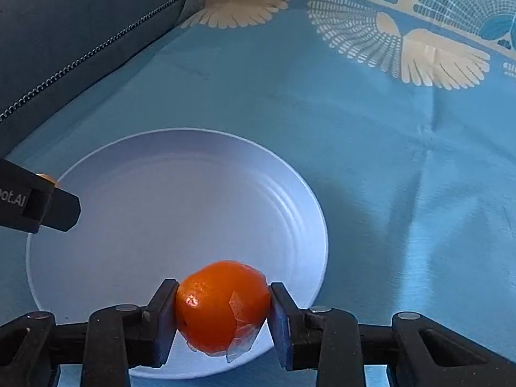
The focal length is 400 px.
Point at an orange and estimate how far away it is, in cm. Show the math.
Location: (223, 304)
Edge pixels: (222, 260), (222, 355)
Apparent span = 355 - 260 = 95 px
Real span ≈ 3.1 cm
Distance = focal length · real span / apparent span = 400 · 3.1 / 95 = 13.1 cm
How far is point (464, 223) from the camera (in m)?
0.286
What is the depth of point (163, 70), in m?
0.413
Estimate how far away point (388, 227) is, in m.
0.289
